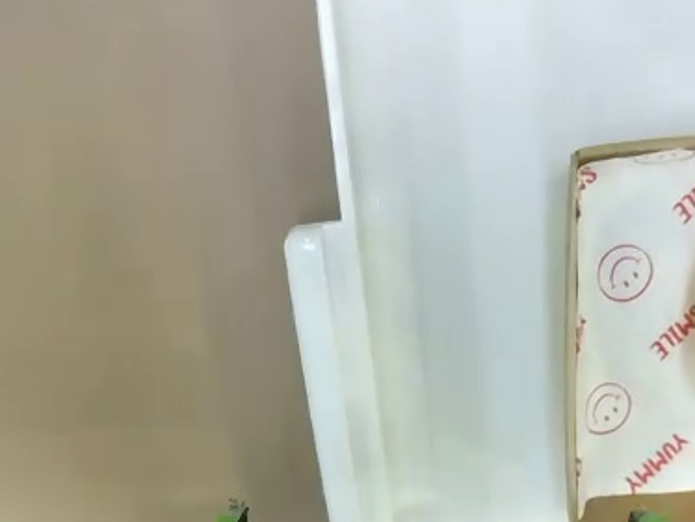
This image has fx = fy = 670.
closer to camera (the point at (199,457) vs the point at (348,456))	point at (348,456)
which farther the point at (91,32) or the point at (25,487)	point at (25,487)
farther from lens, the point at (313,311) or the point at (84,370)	point at (84,370)
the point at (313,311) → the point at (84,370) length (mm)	94
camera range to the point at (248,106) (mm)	196
